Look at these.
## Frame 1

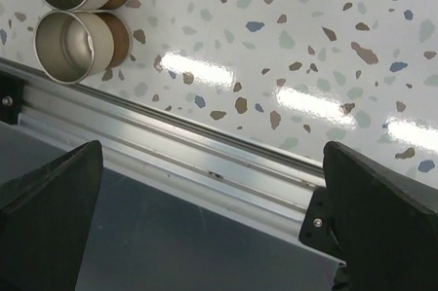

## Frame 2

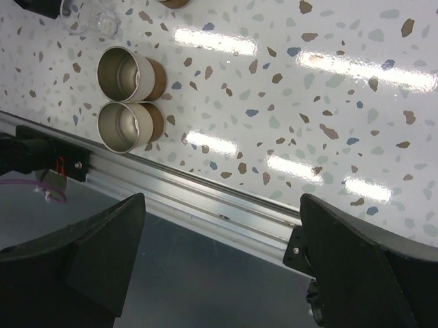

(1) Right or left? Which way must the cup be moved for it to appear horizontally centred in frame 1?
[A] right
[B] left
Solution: A
